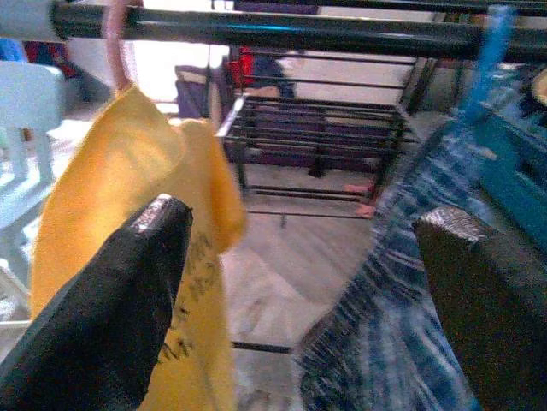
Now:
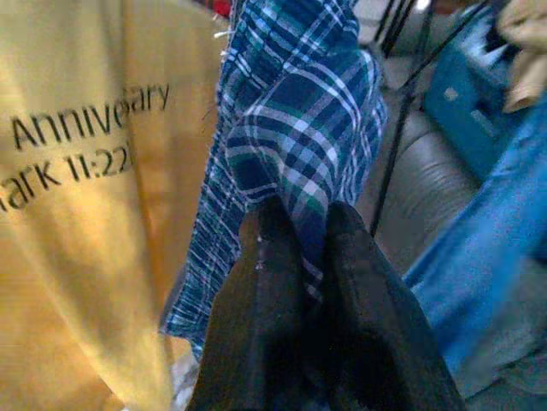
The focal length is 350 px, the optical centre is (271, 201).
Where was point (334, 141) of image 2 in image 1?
moved
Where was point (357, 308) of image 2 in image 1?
on the gripper
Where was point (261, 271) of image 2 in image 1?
moved
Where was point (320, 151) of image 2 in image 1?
moved
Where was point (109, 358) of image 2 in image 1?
out of view
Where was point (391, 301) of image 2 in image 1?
on the gripper
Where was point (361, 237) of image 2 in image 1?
on the gripper
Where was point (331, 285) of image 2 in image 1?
on the gripper
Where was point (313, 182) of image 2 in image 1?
moved
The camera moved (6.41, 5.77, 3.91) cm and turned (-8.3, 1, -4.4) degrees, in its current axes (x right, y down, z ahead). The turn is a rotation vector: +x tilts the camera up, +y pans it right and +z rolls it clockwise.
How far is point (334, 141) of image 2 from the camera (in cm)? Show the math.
Match in image 1: it moved, so can't triangulate
Depth ≈ 8.3 cm
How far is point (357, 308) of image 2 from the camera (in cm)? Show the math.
Match in image 1: it moves with the camera, so can't triangulate
Depth ≈ 6.0 cm
